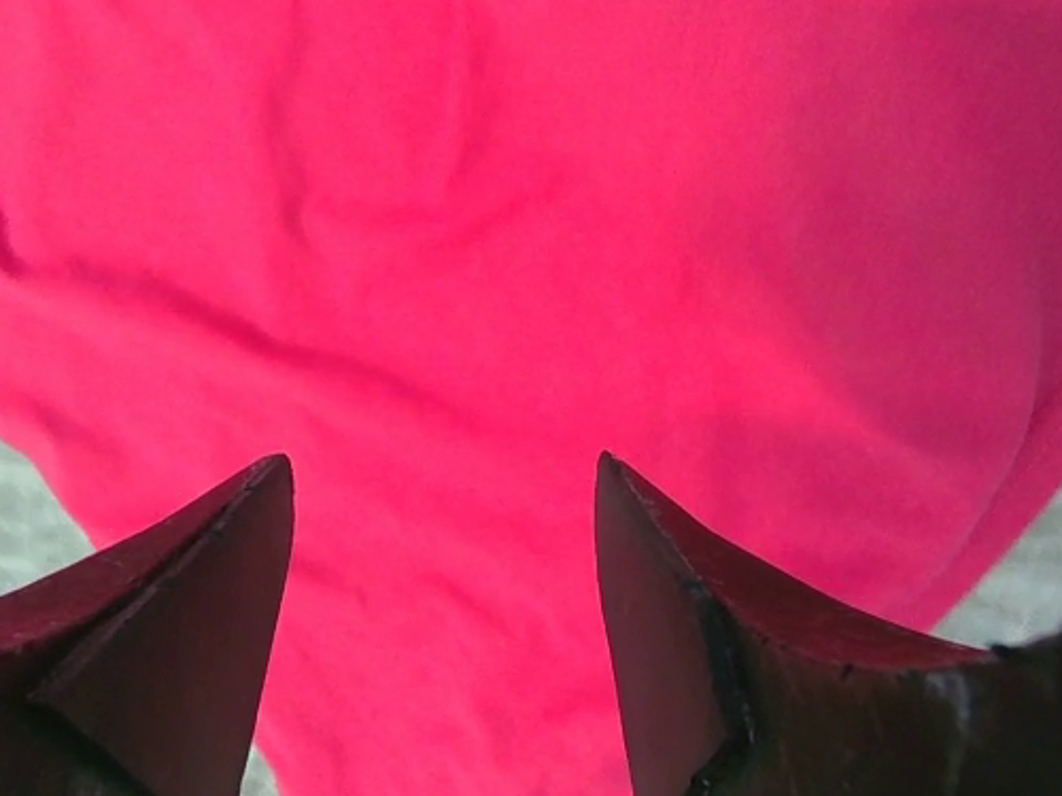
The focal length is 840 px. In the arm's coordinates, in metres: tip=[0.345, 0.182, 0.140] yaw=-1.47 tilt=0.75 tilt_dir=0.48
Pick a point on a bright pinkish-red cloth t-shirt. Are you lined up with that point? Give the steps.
Bright pinkish-red cloth t-shirt: at (440, 185)
Spot straight below the gripper: (586, 361)
Gap right in the picture ~ -0.049 m
Gap up in the picture ~ 0.055 m
Picture right, in the arm's axes = (cos(yaw), sin(yaw)) = (cos(-1.47), sin(-1.47)) = (0.101, -0.995)
Picture up, in the arm's axes = (-sin(yaw), cos(yaw)) = (0.995, 0.101)
Move = gap right * picture right + gap up * picture up = -0.049 * (0.101, -0.995) + 0.055 * (0.995, 0.101) = (0.050, 0.054) m
New position = tip + move = (0.345, 0.182) + (0.050, 0.054) = (0.395, 0.236) m
Distance to move = sqrt(0.050**2 + 0.054**2) = 0.074 m
Lined up (within 0.02 m)? 0.074 >= 0.02, so no
